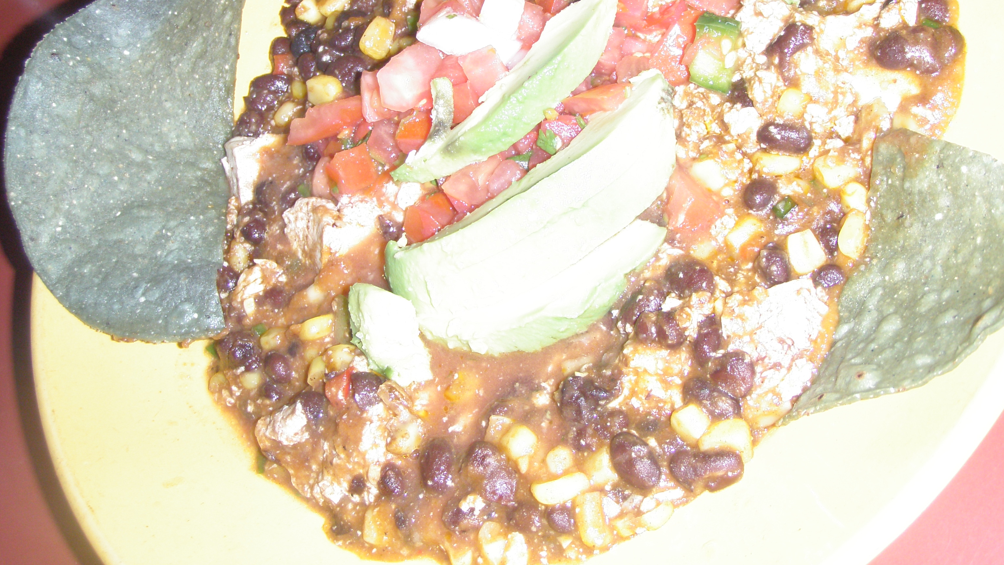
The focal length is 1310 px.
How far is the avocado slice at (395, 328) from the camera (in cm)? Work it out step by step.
Edge pixels: (370, 284), (402, 386)
Physical size: about 2.4 cm
Size in pixels = sqrt((402 - 370)^2 + (386 - 284)^2) = 107 px
Depth = focal length * physical size / size in pixels = 1310 * 2.4 / 107 = 29.4 cm
